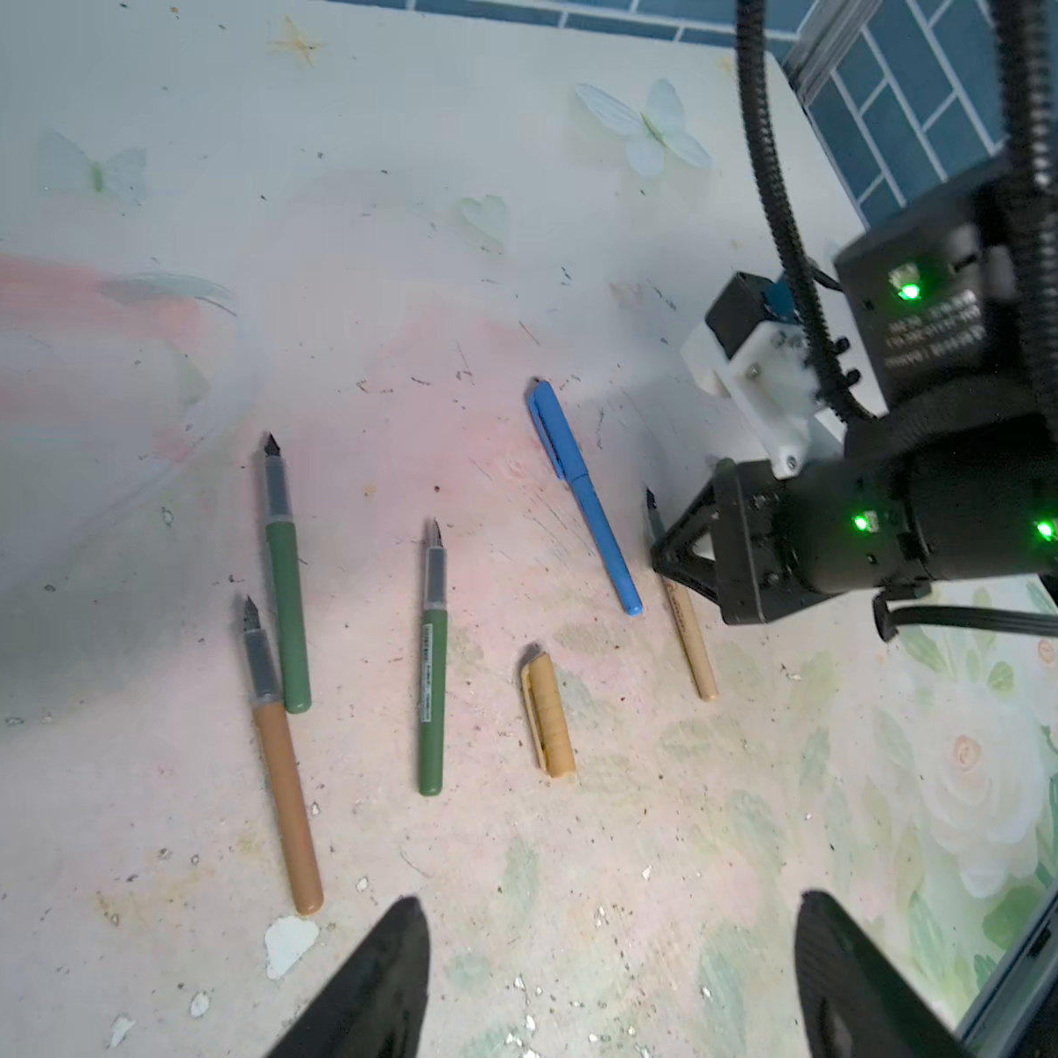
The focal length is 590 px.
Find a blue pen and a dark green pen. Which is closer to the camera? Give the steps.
Blue pen: at (546, 409), depth ≈ 34.0 cm
Dark green pen: at (434, 619), depth ≈ 28.1 cm
Compare the depths: 28.1 < 34.0
Closer to the camera: dark green pen
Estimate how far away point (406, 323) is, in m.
0.327
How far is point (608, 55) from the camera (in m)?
0.465
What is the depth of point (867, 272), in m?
0.179
